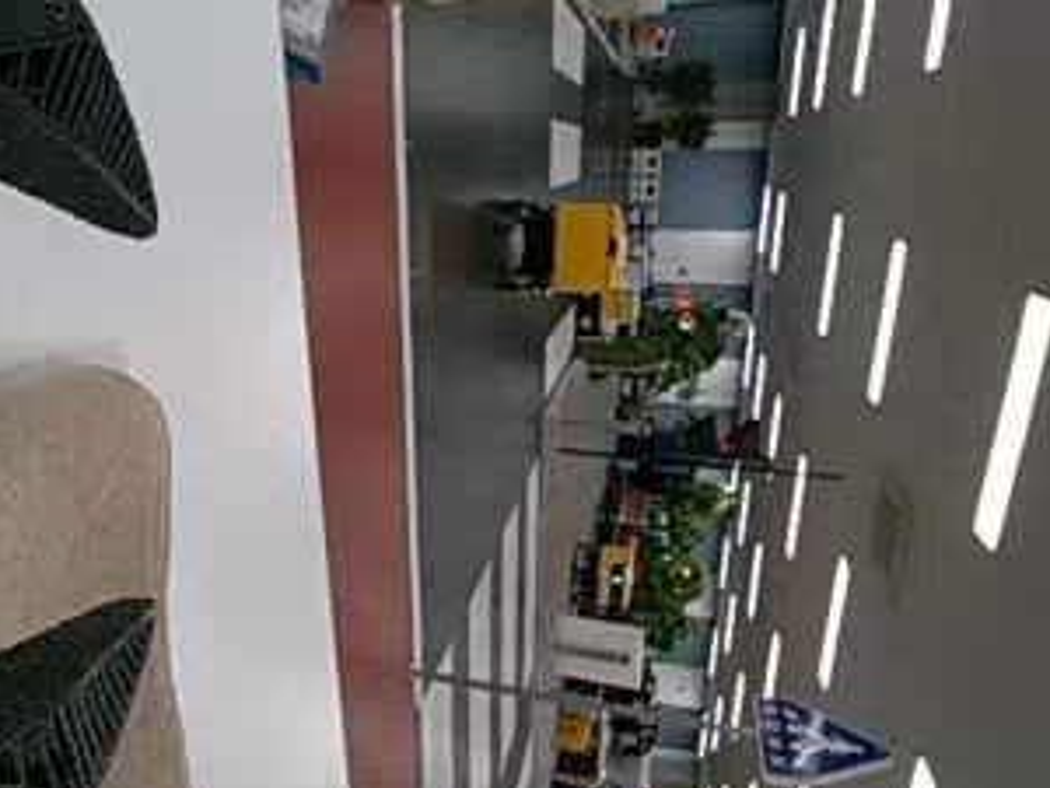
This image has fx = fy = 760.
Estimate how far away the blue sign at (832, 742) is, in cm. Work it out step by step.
Physical span ≈ 47.4 cm
Edges: (757, 742), (880, 742)
Span in the image = 880 - 757 = 123 px
Depth = focal length · physical span / span in the image = 760 · 47.4 / 123 = 292.9 cm
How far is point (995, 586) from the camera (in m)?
3.688
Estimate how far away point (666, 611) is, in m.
10.292
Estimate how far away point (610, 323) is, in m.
8.872
